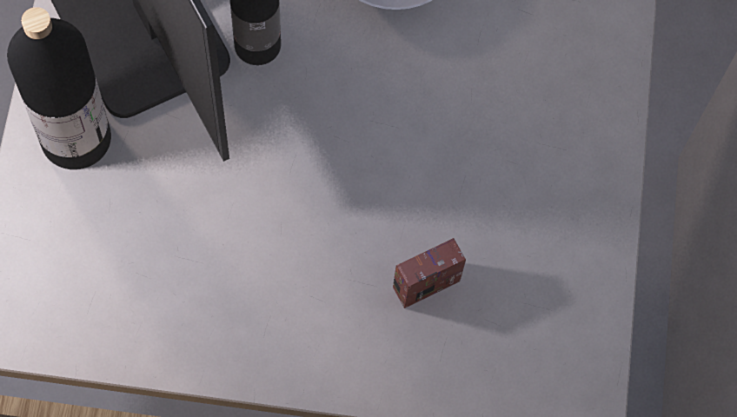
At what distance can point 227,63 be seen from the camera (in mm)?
2020

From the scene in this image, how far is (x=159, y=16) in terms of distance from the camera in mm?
1791

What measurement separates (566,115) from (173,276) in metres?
0.534

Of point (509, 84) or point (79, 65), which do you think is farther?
point (509, 84)

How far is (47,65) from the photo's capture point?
1736 millimetres

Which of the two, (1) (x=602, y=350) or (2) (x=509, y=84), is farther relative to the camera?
(2) (x=509, y=84)

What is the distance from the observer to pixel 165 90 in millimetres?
2004

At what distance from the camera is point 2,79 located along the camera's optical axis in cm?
280.7

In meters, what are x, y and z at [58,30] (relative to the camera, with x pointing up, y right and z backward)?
(0.192, -0.336, -1.731)

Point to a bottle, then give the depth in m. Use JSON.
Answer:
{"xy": [59, 90], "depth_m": 1.766}

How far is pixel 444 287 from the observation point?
1.927 meters

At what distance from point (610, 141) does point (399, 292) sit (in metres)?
0.342

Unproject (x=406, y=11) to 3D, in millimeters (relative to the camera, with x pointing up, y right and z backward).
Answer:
(255, 49, -2067)

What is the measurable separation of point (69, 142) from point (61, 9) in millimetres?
231

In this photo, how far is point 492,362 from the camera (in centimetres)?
190.1

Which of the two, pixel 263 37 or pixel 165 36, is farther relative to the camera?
pixel 263 37

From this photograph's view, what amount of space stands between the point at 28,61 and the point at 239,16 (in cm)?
29.2

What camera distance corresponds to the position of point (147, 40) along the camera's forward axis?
2.028 m
